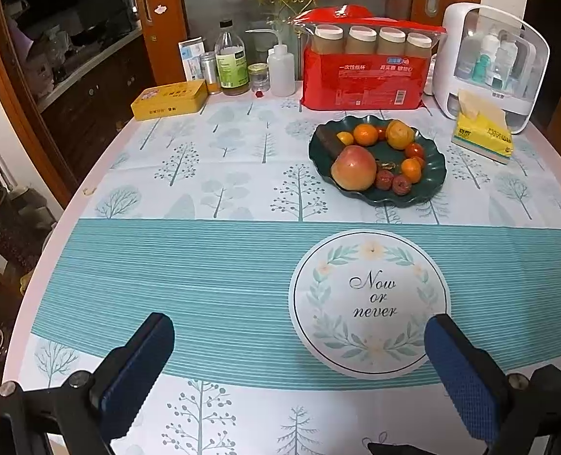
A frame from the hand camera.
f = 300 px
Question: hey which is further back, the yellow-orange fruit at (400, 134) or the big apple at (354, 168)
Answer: The yellow-orange fruit

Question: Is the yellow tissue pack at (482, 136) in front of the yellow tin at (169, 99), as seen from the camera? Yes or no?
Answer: Yes

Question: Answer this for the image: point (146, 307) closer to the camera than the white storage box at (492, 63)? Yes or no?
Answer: Yes

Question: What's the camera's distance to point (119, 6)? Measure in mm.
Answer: 1555mm

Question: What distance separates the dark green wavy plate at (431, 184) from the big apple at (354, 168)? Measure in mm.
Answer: 148mm

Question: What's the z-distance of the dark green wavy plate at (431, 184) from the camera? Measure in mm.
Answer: 436mm

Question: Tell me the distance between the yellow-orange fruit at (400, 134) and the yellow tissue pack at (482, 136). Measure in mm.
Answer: 197mm

